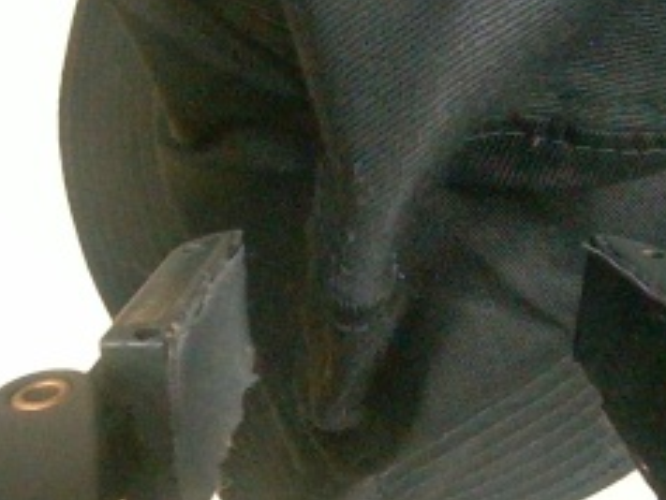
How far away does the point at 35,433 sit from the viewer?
64 mm

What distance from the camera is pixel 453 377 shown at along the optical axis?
176mm

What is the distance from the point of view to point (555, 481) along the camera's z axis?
7.62 inches

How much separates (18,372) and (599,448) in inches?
12.49

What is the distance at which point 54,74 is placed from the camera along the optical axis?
0.370 meters

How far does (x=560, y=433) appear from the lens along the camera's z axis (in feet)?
0.622

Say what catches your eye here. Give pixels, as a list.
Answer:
- hat (439, 91)

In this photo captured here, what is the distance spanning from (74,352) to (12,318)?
41 millimetres

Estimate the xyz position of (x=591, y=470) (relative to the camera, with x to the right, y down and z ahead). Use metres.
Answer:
(0.085, 0.072, 0.194)

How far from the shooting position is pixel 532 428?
0.188 meters

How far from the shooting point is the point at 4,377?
361 millimetres

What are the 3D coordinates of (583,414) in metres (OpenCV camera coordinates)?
(0.079, 0.052, 0.188)

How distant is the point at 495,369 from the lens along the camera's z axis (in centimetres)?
17.7
